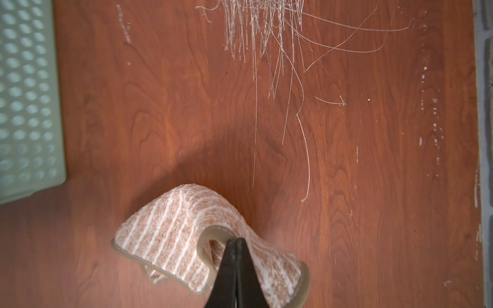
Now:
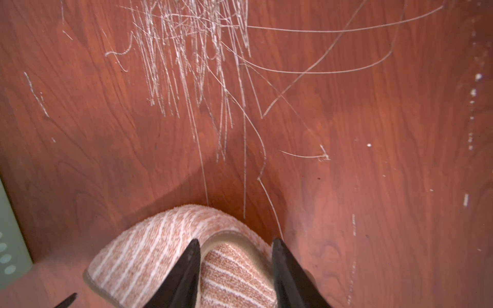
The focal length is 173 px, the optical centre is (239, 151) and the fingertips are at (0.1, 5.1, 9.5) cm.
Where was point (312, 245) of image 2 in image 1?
[329, 168]
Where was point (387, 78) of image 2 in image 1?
[380, 60]
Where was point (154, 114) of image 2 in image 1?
[225, 57]
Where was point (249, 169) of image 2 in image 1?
[291, 106]
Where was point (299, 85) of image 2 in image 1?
[330, 55]
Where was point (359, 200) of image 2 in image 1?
[361, 136]
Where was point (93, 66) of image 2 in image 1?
[183, 13]
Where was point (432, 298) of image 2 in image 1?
[402, 210]
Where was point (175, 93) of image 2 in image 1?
[245, 45]
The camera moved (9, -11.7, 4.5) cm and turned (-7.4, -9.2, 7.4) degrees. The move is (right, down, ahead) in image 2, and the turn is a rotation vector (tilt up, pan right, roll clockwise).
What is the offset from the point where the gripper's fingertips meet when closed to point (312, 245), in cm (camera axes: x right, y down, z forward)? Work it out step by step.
Same point in image 1: (329, 168)
Lens distortion: small
With the camera's turn undone = (329, 168) rotated by (7.4, 9.2, -7.4) degrees = (368, 131)
Shift in y = 131 - 245 = -114 px
Pixels from centre = 131 - 151 = -20 px
Depth = (focal length * move down - pixels from centre * move ahead) / shift = (173 * (-11.7) - (-20) * 4.5) / (-114) = (-2024.1 - (-90)) / (-114) = -1934.1 / (-114) = 17.0 cm
Right of the camera ≈ 7.2 cm
Down from the camera ≈ 8.7 cm
From the fingertips = (right, down, depth) - fingertips = (7.2, 8.7, 17.0) - (0.1, 5.1, 9.5) = (7.1, 3.6, 7.5) cm
Between the fingers? no
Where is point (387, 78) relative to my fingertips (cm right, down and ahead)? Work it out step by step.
Same point in image 1: (380, 60)
Lens distortion: small
With the camera's turn undone = (380, 60) rotated by (7.4, 9.2, -7.4) degrees = (433, -15)
Shift in y = -15 - 78 = -93 px
Pixels from centre = -15 - 151 = -166 px
Depth = (focal length * move down - pixels from centre * move ahead) / shift = (173 * (-11.7) - (-166) * 4.5) / (-93) = (-2024.1 - (-747)) / (-93) = -1277.1 / (-93) = 13.7 cm
Right of the camera ≈ 11.8 cm
Down from the camera ≈ -5.4 cm
From the fingertips = (right, down, depth) - fingertips = (11.8, -5.4, 13.7) - (0.1, 5.1, 9.5) = (11.7, -10.5, 4.2) cm
Between the fingers? no
